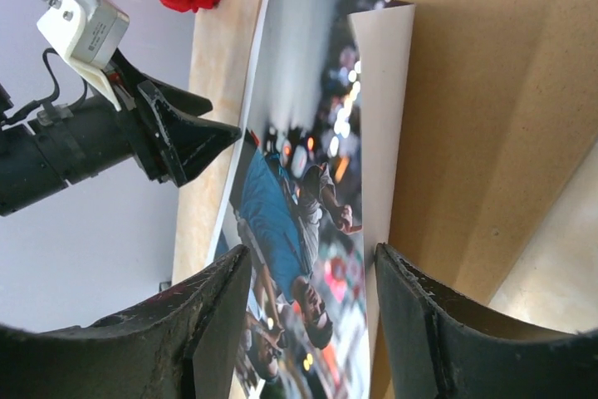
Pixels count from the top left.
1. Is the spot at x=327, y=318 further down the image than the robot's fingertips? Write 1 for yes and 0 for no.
1
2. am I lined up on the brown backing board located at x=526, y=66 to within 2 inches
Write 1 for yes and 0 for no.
0
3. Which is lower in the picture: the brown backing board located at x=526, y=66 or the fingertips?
the fingertips
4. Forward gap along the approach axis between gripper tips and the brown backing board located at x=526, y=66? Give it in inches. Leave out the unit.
2.6
